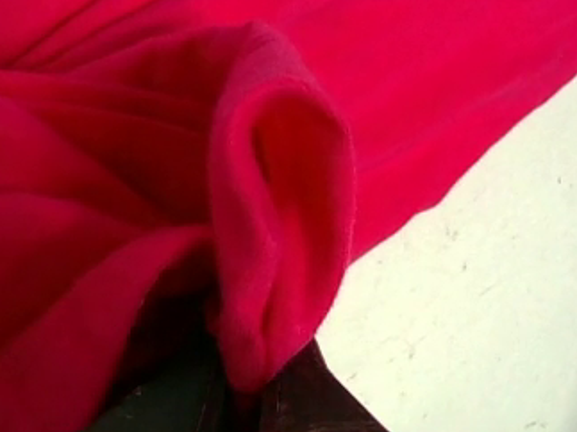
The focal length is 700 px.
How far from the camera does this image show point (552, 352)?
1.443 feet

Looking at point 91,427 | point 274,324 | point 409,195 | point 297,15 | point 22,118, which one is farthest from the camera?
point 409,195

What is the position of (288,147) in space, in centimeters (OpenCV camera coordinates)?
(0.0, -1.1, 11.8)

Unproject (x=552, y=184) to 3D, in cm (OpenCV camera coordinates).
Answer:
(13.5, -1.6, 35.8)

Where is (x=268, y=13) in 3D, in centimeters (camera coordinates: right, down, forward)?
(-0.5, -4.9, 17.3)

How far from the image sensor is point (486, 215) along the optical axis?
0.319 metres

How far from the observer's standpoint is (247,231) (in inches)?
4.22

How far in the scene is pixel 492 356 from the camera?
1.235ft

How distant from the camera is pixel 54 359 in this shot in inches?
4.55

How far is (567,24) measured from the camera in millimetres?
283

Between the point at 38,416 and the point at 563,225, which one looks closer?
the point at 38,416

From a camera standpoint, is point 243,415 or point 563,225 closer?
point 243,415

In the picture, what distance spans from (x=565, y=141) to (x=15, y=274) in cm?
29.8

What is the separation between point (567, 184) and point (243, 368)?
12.28 inches

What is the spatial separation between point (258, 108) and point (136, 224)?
4.2cm

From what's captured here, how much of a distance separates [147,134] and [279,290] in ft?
0.164

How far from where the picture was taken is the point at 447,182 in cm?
26.4

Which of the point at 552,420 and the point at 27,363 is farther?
the point at 552,420

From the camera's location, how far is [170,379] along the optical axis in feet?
0.331

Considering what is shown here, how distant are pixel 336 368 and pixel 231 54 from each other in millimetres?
162

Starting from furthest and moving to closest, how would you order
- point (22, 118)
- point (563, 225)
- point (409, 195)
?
point (563, 225)
point (409, 195)
point (22, 118)

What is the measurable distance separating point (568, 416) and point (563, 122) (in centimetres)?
26.8

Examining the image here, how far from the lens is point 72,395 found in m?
0.112
